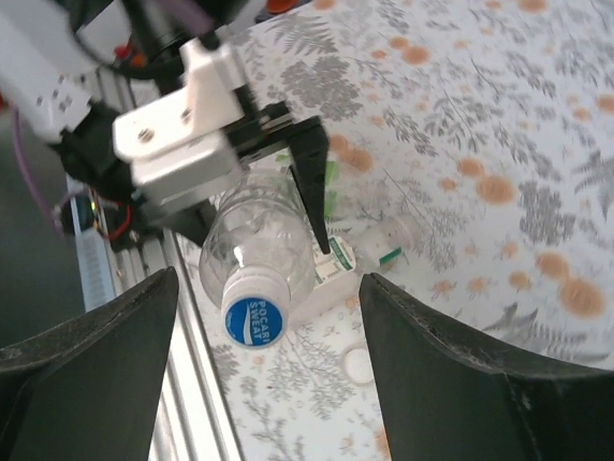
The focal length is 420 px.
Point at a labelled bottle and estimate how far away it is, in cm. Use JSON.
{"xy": [257, 268], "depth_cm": 19.4}
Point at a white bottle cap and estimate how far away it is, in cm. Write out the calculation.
Pixel: (254, 308)
Endpoints: (250, 348), (260, 265)
Size in the image = √((260 - 250)² + (348 - 265)²) = 84 px
True size ≈ 3.7 cm
Distance = focal length × true size / size in the image = 420 × 3.7 / 84 = 18.5 cm
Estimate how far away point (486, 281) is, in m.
0.45
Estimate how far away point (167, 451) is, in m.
0.42
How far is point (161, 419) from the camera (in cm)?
43.9
